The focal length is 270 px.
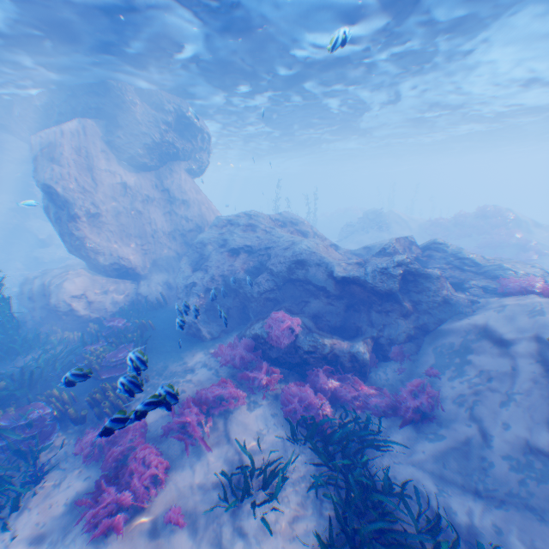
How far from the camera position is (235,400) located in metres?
7.96

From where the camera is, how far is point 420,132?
103ft

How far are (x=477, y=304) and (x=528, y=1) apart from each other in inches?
452

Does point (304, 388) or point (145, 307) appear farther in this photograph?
point (145, 307)

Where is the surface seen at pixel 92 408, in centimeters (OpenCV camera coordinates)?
(-561, 413, 845)

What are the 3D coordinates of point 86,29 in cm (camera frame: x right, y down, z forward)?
(-716, -931, 1044)

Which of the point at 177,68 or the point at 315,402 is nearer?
the point at 315,402

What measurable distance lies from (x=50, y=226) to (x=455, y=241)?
3774 cm

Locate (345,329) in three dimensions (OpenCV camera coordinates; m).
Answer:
(2.71, 2.12, 10.51)

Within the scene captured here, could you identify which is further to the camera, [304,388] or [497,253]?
[497,253]

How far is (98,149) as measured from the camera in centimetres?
1470

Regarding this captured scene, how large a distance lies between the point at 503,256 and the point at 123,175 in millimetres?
26997

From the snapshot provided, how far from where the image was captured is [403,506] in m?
5.64

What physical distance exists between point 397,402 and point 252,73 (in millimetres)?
16670

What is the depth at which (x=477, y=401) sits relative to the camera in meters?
6.92

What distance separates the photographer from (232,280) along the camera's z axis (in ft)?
37.0

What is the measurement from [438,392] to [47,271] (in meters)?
19.3

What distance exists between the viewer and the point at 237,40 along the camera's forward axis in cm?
1168

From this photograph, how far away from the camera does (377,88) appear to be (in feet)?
58.3

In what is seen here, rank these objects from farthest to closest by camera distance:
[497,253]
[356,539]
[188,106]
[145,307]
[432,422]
[497,253], [188,106], [145,307], [432,422], [356,539]

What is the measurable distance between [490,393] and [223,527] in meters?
6.83

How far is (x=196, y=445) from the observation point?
23.0ft

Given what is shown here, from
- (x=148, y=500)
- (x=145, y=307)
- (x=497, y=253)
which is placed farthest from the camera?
(x=497, y=253)
